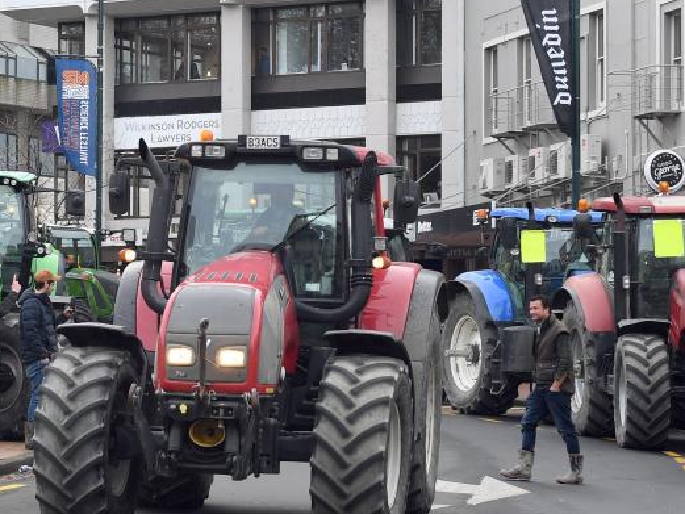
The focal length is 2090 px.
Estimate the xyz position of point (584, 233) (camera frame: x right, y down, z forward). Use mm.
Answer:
(2857, -279, 24876)

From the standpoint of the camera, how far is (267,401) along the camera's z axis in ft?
44.7

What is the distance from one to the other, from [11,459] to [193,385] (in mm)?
6525

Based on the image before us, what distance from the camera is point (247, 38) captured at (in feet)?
193

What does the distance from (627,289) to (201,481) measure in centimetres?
961

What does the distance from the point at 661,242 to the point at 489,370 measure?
4653 millimetres

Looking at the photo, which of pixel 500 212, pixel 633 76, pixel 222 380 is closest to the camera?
pixel 222 380

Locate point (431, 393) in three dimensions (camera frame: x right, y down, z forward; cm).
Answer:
(71, 108, 1656)

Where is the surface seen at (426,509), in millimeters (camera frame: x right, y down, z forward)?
(645, 1937, 16044)

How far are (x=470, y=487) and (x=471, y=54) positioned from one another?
1383 inches

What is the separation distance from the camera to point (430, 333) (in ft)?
52.3

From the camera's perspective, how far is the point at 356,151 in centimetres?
1508

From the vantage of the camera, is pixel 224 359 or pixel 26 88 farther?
pixel 26 88

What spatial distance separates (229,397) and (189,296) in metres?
0.73

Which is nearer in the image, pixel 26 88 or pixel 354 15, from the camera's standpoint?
pixel 354 15

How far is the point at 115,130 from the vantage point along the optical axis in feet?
200

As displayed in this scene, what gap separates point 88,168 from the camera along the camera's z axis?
4817 centimetres

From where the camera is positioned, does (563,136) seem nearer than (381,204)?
No

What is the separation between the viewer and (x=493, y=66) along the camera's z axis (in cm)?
5121

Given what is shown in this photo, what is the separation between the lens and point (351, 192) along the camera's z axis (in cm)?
1507

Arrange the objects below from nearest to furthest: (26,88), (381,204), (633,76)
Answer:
1. (381,204)
2. (633,76)
3. (26,88)

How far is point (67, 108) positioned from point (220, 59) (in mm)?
11895

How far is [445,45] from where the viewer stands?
177 ft
